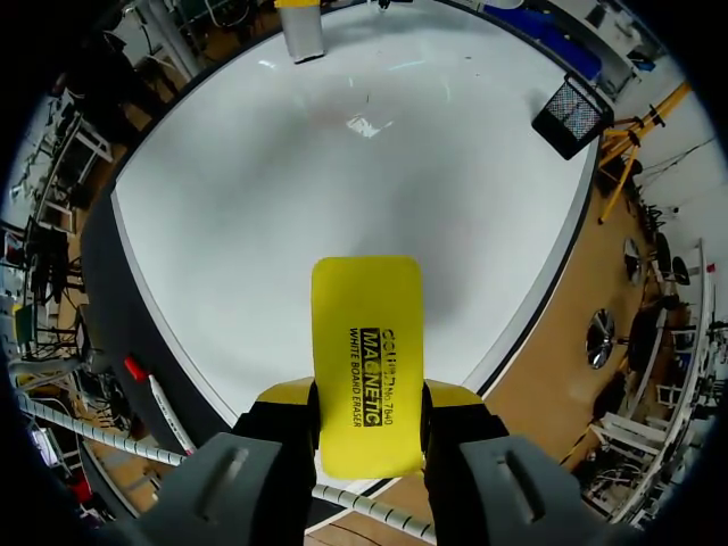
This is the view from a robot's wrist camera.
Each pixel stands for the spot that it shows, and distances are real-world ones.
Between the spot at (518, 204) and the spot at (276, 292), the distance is 24.3cm.
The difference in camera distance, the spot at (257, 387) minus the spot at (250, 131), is -3.3cm.
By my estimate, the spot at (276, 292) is 18.9cm from the camera.
